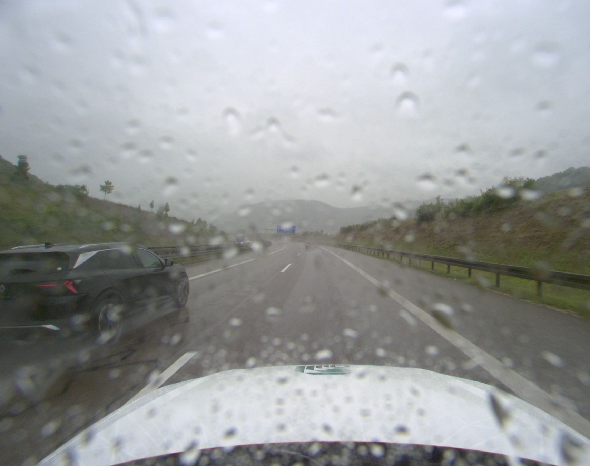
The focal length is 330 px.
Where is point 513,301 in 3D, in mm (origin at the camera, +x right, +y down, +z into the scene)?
(5108, 1587, 7408)

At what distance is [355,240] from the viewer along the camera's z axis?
7380 centimetres

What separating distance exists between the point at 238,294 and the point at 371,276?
20.2 feet

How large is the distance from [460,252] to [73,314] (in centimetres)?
2241

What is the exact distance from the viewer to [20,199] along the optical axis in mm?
57808

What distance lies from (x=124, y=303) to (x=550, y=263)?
15.3 meters

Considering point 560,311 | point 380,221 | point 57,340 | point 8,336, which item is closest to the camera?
point 8,336

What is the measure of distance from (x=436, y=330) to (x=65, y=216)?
62.1m

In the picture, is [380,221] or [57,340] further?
[380,221]

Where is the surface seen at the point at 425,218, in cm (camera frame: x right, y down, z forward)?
(1651, -183, 4082)

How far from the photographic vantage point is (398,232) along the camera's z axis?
46345 mm

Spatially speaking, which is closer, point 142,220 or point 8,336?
point 8,336

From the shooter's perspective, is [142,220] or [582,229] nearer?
[582,229]

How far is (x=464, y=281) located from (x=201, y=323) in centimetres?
902

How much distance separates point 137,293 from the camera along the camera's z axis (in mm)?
6024

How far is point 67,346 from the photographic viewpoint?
4489mm

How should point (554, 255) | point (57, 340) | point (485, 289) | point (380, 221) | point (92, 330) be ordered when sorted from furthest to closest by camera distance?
point (380, 221) > point (554, 255) > point (485, 289) > point (92, 330) > point (57, 340)

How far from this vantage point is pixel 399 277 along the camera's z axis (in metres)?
13.0

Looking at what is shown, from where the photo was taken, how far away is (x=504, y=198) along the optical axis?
24.9 m

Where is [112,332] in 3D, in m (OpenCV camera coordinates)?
(-2.72, 1.49, 5.25)

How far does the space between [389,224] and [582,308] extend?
55810mm

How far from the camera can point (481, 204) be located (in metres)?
28.3

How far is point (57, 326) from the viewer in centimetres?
417
